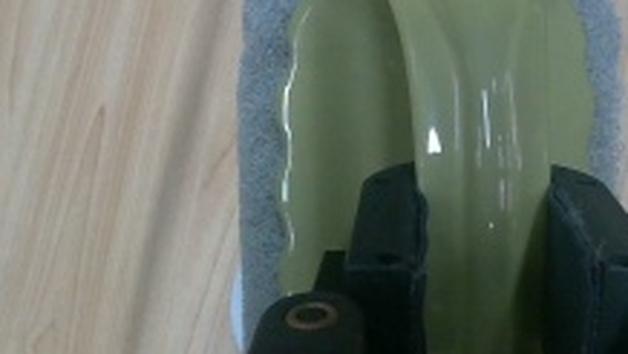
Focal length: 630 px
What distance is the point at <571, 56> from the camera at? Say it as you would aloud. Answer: Eleven centimetres
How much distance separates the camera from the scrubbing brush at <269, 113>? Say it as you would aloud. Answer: Thirteen centimetres
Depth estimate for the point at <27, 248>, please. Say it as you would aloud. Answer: Twenty-nine centimetres
